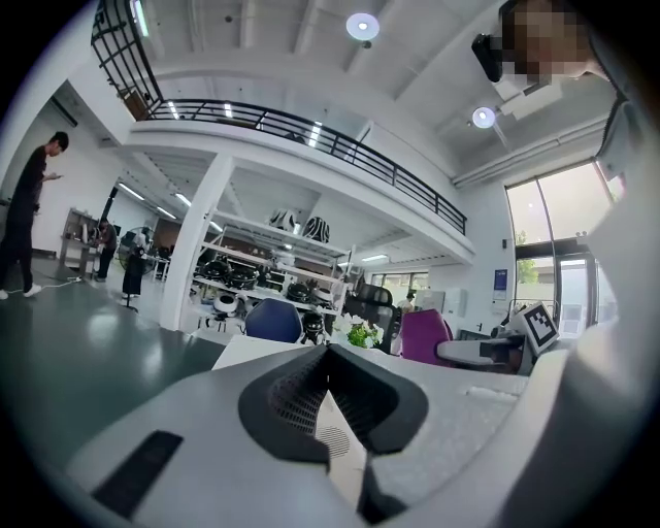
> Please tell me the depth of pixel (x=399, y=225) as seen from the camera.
243.3 cm
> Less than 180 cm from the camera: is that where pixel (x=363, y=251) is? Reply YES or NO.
NO
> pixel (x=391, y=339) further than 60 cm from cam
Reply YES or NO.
YES
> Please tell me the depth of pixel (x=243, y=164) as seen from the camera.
176.8 cm
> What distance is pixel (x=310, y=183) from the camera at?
195.8 cm
